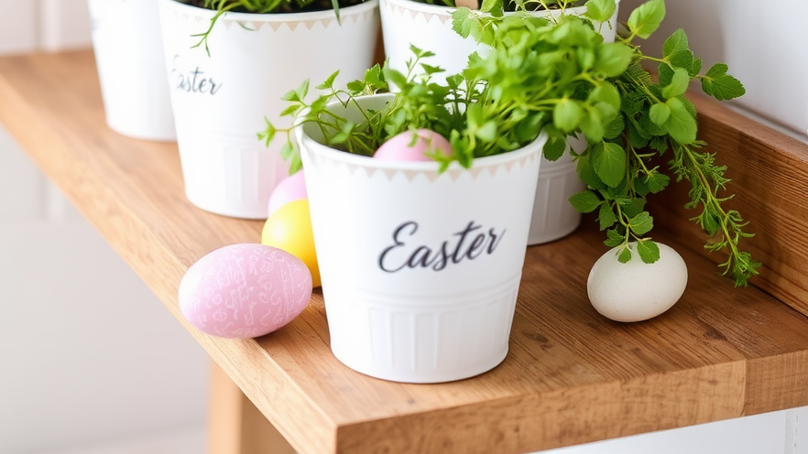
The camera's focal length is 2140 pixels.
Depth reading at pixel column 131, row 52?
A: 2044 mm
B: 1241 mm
B
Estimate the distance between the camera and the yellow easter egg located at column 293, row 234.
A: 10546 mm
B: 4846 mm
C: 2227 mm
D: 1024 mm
D
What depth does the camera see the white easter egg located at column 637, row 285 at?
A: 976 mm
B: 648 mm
A
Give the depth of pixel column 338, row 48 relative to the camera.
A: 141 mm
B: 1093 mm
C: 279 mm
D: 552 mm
B
